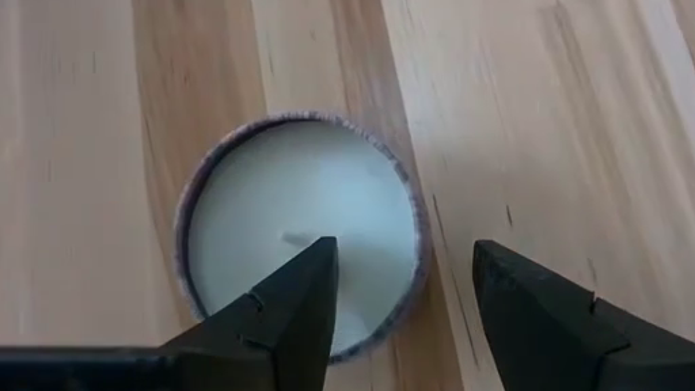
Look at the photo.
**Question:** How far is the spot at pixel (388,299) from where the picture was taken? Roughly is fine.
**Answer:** 10 centimeters

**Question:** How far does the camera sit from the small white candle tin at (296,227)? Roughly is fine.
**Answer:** 11 centimeters

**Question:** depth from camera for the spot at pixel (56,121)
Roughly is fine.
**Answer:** 16 centimeters

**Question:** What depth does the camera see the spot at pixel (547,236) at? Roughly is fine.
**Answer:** 13 centimeters

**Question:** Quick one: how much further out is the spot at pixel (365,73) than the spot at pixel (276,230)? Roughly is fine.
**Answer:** 3 centimeters

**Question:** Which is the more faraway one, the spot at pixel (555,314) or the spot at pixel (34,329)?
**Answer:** the spot at pixel (34,329)

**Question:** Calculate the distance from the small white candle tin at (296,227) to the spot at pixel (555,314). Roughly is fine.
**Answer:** 6 centimeters

